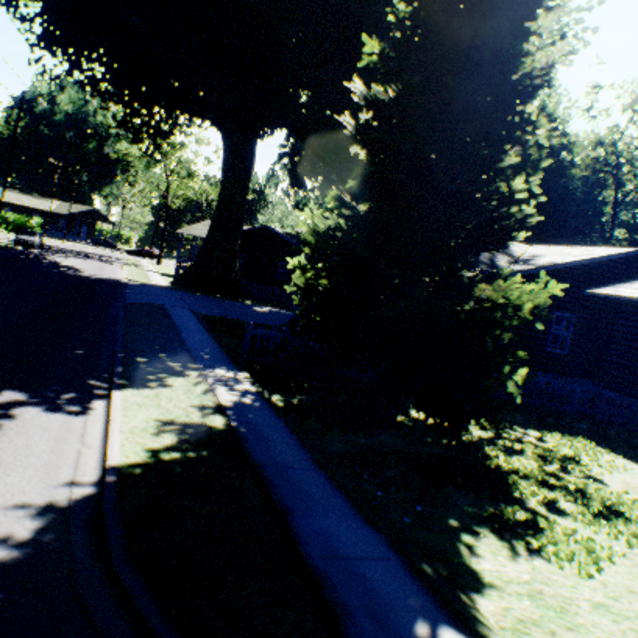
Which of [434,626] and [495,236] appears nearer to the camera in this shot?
[434,626]

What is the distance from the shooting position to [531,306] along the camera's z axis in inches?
424

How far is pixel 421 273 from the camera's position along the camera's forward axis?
11.5 metres

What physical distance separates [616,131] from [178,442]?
44.7 metres

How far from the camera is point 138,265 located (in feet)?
166

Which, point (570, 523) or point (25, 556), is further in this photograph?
point (570, 523)

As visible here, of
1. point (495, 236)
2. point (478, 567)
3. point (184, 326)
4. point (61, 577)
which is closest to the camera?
point (61, 577)

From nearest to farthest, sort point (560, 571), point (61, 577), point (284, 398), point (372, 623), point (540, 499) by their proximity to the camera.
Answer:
point (61, 577) → point (372, 623) → point (560, 571) → point (540, 499) → point (284, 398)

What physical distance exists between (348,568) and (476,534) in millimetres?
2705

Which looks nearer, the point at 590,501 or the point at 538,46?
the point at 590,501

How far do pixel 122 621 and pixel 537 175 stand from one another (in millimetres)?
10440

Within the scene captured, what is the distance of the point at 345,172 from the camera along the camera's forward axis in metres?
39.0

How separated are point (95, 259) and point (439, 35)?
45.1m

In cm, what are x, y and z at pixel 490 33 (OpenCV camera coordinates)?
(335, -566, 972)

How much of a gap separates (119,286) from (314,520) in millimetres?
24932

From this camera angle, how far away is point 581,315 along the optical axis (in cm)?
2171

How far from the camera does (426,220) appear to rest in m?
10.5

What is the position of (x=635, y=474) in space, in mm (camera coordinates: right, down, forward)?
(7269, 3525, 13042)

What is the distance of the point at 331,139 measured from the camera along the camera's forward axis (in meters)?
37.9

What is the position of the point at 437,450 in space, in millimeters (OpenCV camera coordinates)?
(2386, 2652, 11097)

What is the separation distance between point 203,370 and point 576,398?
14039mm

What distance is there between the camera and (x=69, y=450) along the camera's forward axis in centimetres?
676

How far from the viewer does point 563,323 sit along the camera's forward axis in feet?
100
